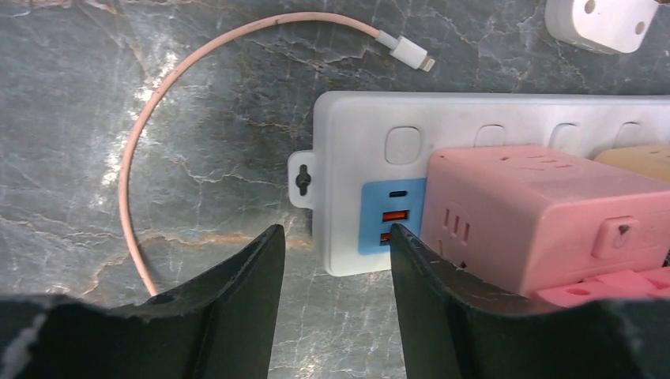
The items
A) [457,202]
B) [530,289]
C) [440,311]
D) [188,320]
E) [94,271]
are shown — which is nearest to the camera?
[188,320]

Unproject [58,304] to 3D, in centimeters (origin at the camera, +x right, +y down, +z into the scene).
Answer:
(-2.8, 1.1, 3.4)

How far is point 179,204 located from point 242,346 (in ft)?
0.289

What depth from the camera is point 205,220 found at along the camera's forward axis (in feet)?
0.508

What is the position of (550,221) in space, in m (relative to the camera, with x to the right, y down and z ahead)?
(0.059, 0.009, 0.096)

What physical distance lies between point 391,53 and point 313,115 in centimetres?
4.4

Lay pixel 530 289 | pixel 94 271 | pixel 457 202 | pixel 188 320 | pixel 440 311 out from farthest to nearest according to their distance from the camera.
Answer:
pixel 94 271 → pixel 457 202 → pixel 530 289 → pixel 440 311 → pixel 188 320

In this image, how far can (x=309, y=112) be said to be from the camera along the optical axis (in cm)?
15.1

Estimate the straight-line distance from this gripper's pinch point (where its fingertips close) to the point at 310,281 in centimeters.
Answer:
4.8

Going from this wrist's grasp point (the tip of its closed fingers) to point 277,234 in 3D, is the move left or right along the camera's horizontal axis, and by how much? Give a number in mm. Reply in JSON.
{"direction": "left", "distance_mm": 22}

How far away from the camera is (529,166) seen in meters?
0.126

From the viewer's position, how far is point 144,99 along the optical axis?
0.429 feet

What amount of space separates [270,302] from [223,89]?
0.279 ft

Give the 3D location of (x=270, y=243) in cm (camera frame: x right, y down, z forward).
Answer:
(-2.4, 1.8, 11.8)

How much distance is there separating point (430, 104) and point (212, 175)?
97 mm

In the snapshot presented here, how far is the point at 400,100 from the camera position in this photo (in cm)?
13.3

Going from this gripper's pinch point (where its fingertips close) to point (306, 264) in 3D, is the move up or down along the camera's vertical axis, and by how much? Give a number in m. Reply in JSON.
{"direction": "down", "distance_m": 0.020}

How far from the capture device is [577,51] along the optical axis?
7.08 inches

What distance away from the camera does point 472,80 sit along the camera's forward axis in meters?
0.168

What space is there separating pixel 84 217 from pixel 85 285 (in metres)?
0.033

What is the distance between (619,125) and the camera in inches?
6.79

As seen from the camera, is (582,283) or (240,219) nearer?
(582,283)

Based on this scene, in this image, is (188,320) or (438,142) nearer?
(188,320)

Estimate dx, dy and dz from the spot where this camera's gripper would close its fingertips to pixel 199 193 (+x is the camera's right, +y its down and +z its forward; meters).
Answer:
(-0.060, -0.017, 0.001)

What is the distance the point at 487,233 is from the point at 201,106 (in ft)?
0.389

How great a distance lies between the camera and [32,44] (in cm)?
11.6

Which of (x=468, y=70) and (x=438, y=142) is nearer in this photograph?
(x=438, y=142)
